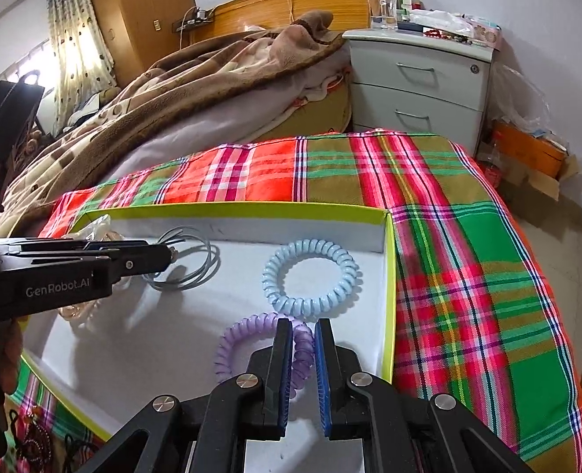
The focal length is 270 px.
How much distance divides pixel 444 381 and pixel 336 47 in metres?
0.80

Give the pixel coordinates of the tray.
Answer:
(386, 272)

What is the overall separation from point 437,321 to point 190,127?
53.1cm

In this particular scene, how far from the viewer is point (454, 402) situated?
55 mm

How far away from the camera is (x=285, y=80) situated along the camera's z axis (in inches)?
22.67

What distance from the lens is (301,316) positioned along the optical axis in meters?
0.14

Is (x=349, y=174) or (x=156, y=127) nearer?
(x=349, y=174)

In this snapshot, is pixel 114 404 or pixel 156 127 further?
pixel 156 127

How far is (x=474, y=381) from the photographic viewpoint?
9.7 centimetres

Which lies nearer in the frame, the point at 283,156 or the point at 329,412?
the point at 329,412

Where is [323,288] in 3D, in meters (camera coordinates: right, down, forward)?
(0.018, 0.029, 0.150)

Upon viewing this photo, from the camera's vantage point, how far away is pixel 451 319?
0.397 ft

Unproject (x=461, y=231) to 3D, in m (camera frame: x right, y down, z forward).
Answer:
(0.115, -0.005, 0.158)

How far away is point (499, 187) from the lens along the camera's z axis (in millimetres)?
752

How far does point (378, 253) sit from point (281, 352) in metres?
0.10

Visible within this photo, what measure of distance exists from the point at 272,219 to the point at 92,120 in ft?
3.79

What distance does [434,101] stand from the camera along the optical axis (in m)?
0.57

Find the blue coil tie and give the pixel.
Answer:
(310,282)

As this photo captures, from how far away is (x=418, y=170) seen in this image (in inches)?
8.28
